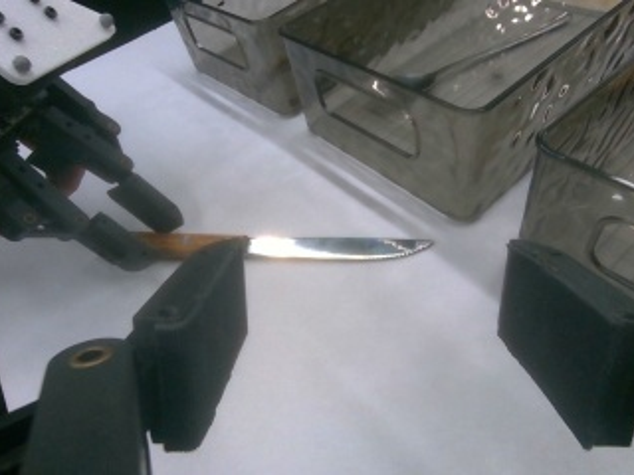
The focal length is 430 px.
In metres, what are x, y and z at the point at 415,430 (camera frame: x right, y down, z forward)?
(0.041, 0.081, 0.178)

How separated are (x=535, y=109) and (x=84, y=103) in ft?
0.787

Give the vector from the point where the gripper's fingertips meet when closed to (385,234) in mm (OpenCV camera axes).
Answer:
(26, -8, 136)

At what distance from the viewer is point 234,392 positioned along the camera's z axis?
205 millimetres

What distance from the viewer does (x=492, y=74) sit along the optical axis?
12.62 inches

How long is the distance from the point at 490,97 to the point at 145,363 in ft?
1.003

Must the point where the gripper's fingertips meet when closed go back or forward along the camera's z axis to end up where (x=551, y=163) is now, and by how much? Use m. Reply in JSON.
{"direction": "forward", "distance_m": 0.048}

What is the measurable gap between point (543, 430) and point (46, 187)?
9.71 inches

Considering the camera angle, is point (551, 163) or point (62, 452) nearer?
point (62, 452)

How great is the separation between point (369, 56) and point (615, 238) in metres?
0.234

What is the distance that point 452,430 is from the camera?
0.574 ft

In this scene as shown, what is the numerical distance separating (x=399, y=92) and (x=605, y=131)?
103 millimetres

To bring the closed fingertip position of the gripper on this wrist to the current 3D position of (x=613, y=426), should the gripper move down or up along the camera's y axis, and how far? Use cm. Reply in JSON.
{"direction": "down", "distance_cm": 2.5}

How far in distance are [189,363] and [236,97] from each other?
13.43 inches

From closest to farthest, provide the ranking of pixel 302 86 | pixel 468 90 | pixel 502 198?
pixel 502 198 < pixel 302 86 < pixel 468 90

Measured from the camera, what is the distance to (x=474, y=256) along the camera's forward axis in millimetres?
226

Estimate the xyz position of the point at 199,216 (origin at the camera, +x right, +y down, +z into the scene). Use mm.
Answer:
(-77, -14, 288)

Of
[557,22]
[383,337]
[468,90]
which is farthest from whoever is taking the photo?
[557,22]

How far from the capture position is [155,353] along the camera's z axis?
0.066 m

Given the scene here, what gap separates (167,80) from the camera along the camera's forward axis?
1.379 ft

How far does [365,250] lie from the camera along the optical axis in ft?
0.792

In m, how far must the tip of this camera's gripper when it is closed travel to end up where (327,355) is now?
0.108

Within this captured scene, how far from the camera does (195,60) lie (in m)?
0.404

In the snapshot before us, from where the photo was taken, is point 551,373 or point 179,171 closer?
point 551,373

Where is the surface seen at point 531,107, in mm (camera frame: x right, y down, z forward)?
(106, -64, 208)

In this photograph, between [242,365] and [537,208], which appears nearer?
[537,208]

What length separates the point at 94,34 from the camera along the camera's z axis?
7.44 inches
